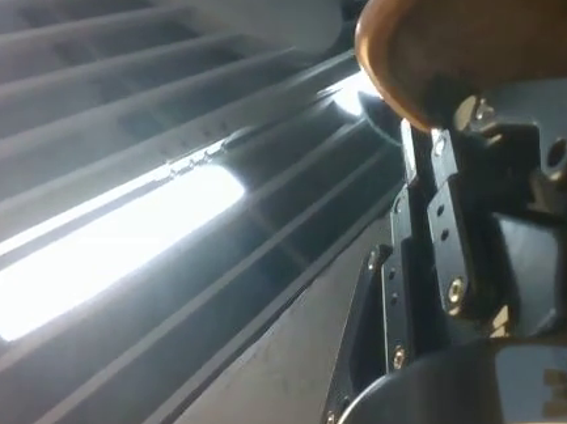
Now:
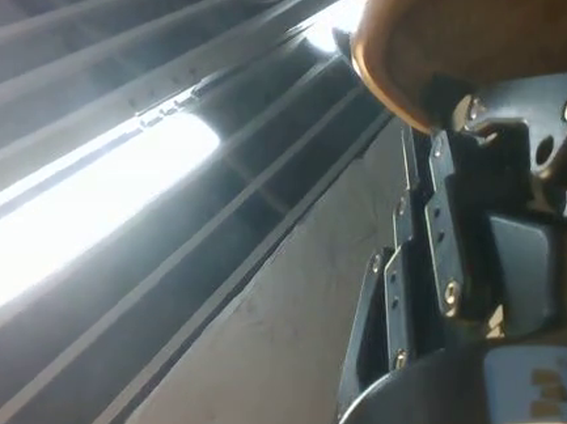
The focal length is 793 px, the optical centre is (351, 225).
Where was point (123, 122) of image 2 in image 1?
[154, 169]
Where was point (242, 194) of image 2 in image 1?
[264, 245]
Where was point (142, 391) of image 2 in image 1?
out of view
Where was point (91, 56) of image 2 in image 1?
[127, 106]
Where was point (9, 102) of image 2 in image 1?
[47, 145]
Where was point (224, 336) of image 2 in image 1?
[239, 382]
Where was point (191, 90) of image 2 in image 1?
[221, 143]
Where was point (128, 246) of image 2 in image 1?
[151, 288]
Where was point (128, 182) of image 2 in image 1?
[156, 225]
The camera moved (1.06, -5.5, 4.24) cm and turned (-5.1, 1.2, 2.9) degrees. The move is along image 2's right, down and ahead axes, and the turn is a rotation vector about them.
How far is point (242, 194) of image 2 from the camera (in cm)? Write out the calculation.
In image 1: (264, 245)
Lens distortion: small
Without the rotation = (264, 245) rotated by (5.1, -1.2, -2.9) degrees = (246, 179)
Shift in y = 179 - 194 = -15 px
Pixels from centre = 179 - 225 = -46 px
Depth = (focal length * move down - pixels from centre * move ahead) / shift = (793 * (-5.5) - (-46) * 4.24) / (-15) = (-4361.5 - (-195.04)) / (-15) = -4166.46 / (-15) = 277.8 cm
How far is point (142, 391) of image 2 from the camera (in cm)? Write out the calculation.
In image 1: out of view, so can't triangulate
Depth by eye ≈ 209.3 cm
